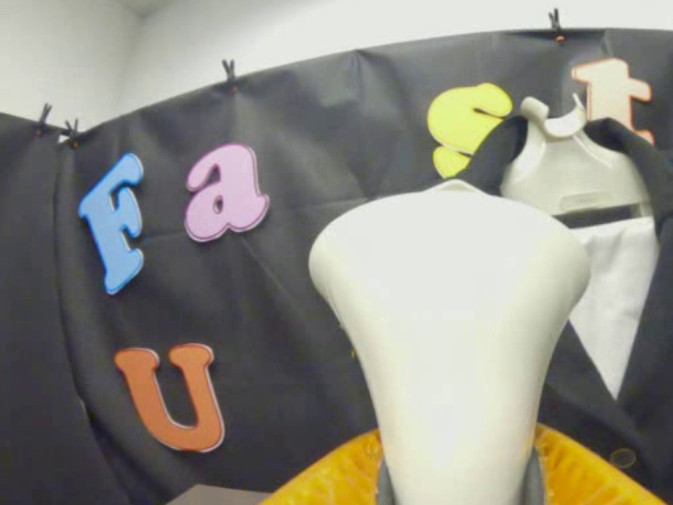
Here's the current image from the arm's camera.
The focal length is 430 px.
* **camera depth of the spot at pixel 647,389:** 25.0 cm
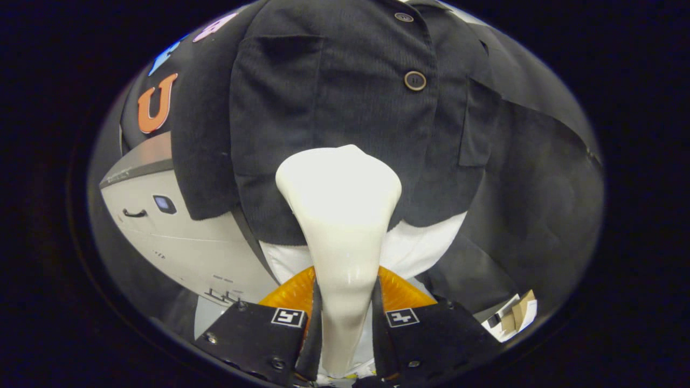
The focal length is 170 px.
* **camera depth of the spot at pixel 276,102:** 10.8 cm
